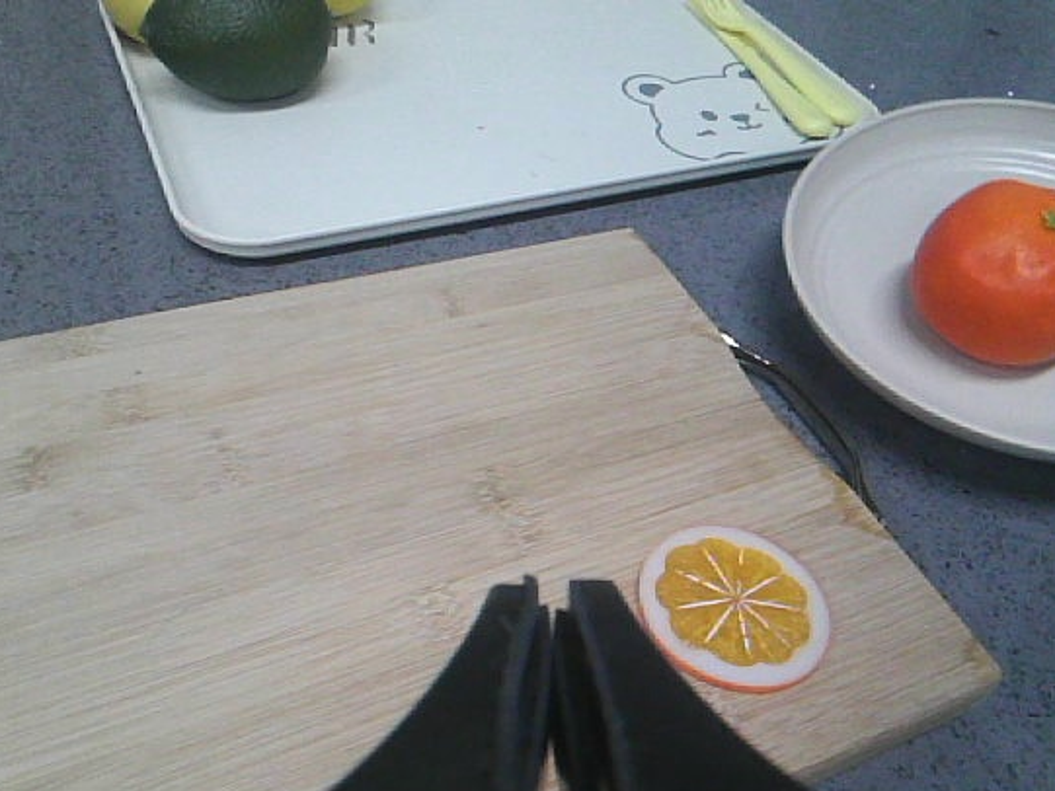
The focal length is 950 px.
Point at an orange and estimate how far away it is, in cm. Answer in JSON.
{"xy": [734, 608], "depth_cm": 29.0}
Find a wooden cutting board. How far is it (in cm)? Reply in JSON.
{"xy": [223, 525], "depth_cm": 29.6}
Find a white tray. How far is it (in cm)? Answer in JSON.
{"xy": [453, 112], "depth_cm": 50.4}
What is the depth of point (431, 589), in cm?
28.9
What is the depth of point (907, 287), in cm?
42.8
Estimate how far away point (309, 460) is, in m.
0.32
